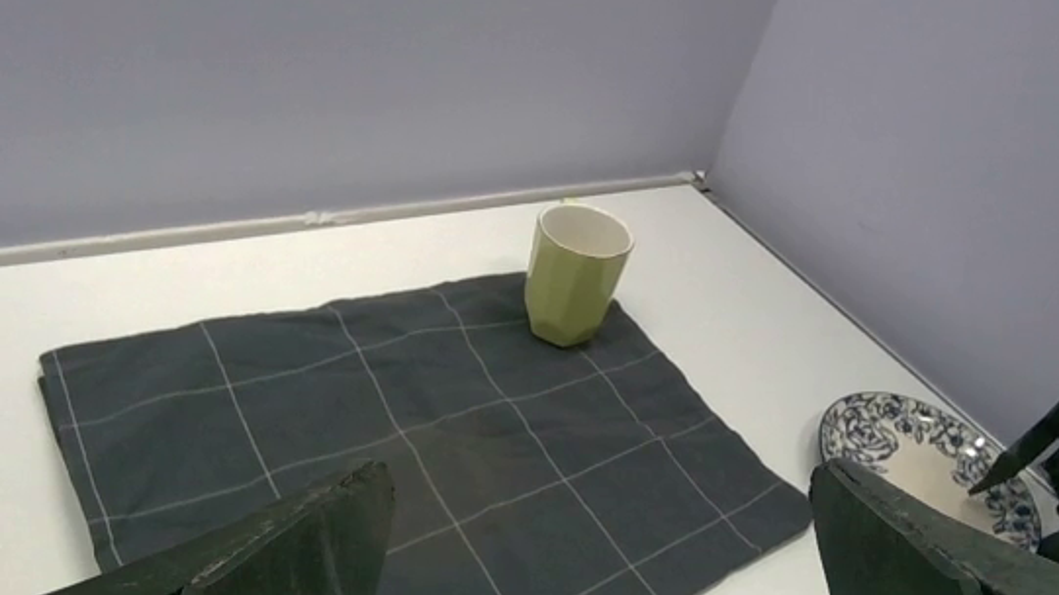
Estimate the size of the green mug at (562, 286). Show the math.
Real size ≈ 12.6 cm
Opposite edges: (541, 339), (596, 207)
Size in pixels = sqrt((596 - 541)^2 + (339 - 207)^2) = 143 px
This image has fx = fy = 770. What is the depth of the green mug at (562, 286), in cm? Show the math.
Depth = focal length * real size / size in pixels = 770 * 12.6 / 143 = 67.8 cm
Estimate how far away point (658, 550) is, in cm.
56.3
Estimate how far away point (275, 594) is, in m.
0.102
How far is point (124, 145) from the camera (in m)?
0.614
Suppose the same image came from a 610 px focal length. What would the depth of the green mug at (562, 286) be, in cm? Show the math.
Depth = focal length * real size / size in pixels = 610 * 12.6 / 143 = 53.7 cm
